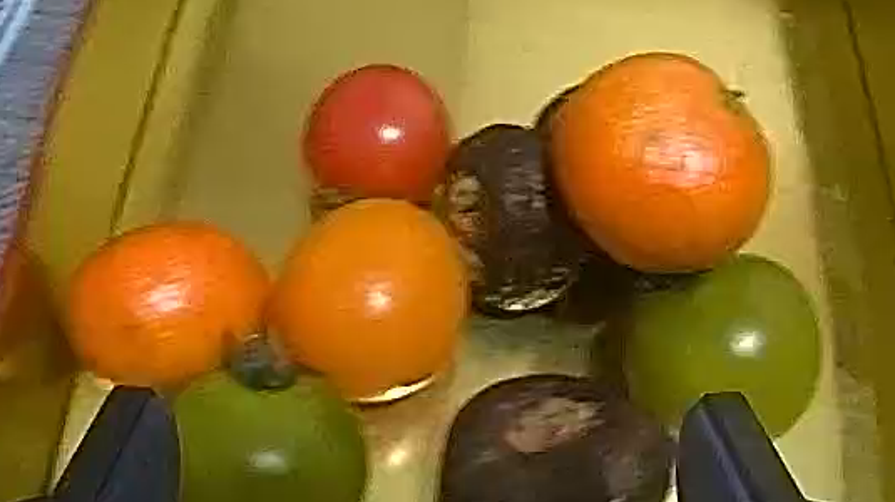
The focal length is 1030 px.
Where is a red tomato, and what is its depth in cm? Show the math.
Location: (377, 128)
Opposite edges: (307, 125), (451, 136)
Span in the image = √((451 − 307)² + (136 − 125)²) = 144 px
Actual span ≈ 2.9 cm
Depth = focal length × actual span ÷ span in the image = 1030 × 2.9 ÷ 144 = 20.7 cm
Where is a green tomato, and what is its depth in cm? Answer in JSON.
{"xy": [738, 323], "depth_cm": 17.3}
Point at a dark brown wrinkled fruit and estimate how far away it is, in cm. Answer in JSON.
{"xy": [552, 474], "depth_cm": 16.1}
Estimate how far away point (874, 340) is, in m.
0.205
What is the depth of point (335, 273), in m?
0.179
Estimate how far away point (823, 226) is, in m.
0.223
